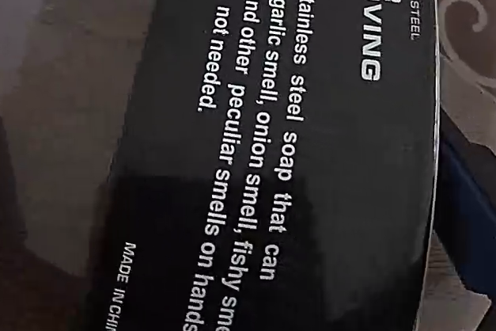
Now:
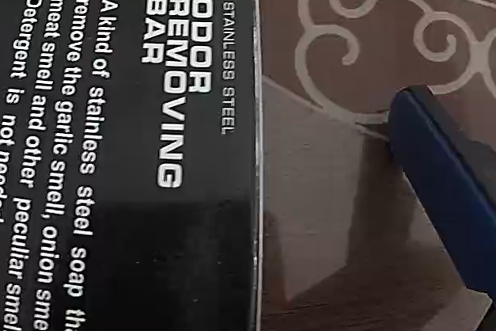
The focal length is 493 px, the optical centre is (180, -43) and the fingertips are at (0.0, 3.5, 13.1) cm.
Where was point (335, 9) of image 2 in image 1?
out of view
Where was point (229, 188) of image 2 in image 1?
[424, 87]
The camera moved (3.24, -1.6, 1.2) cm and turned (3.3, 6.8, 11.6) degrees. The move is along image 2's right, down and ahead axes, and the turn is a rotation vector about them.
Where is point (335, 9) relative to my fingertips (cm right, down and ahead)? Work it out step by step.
Match in image 1: out of view, so can't triangulate
Depth by eye: about 13.7 cm
Right of the camera: about 4.5 cm
Down from the camera: about 1.5 cm
Offset = (right, down, depth) - fingertips = (4.5, 1.5, 13.7) - (0.0, 3.5, 13.1) = (4.5, -2.0, 0.6) cm
Between the fingers? maybe
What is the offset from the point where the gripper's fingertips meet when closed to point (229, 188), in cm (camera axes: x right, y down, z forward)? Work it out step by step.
Match in image 1: (424, 87)
Lens distortion: too large to triangulate
Depth by eye: about 7.7 cm
Right of the camera: about 0.8 cm
Down from the camera: about 3.9 cm
Offset = (right, down, depth) - fingertips = (0.8, 3.9, 7.7) - (0.0, 3.5, 13.1) = (0.8, 0.4, -5.4) cm
Between the fingers? no
